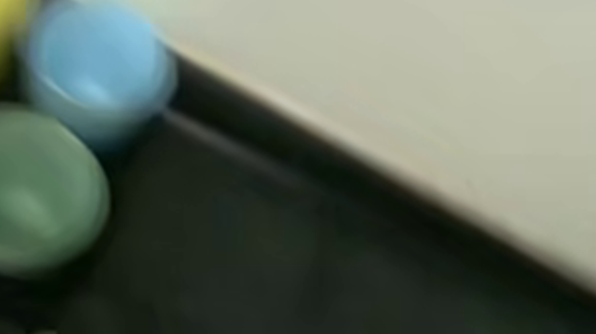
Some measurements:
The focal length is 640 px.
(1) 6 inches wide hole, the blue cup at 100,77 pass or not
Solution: yes
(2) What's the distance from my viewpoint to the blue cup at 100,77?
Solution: Looks like 36.4 centimeters.
